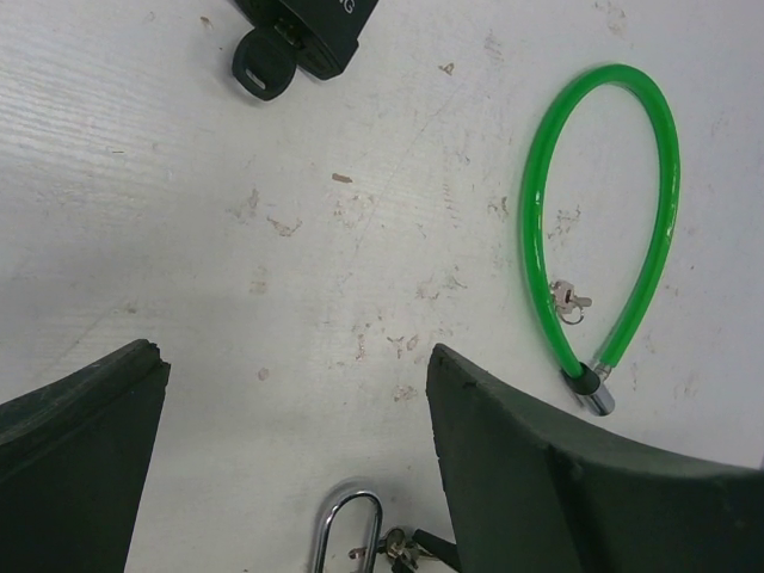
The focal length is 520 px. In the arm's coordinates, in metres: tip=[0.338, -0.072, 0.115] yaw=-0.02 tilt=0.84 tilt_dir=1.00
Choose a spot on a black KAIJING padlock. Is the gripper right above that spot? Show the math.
Black KAIJING padlock: at (306, 32)
Spot straight below the gripper: (183, 289)
Offset right in the picture: about 0.049 m
Offset up in the picture: about 0.112 m
Picture right, in the arm's axes = (cos(yaw), sin(yaw)) = (cos(-0.02), sin(-0.02)) = (1.000, -0.020)
Picture up, in the arm's axes = (-sin(yaw), cos(yaw)) = (0.020, 1.000)
Move = offset right * picture right + offset up * picture up = 0.049 * (1.000, -0.020) + 0.112 * (0.020, 1.000) = (0.051, 0.111) m
Target = tip + move = (0.338, -0.072) + (0.051, 0.111) = (0.389, 0.039) m
Distance to move = sqrt(0.051^2 + 0.111^2) = 0.122 m
Lined up (within 0.02 m)? 0.122 >= 0.02, so no
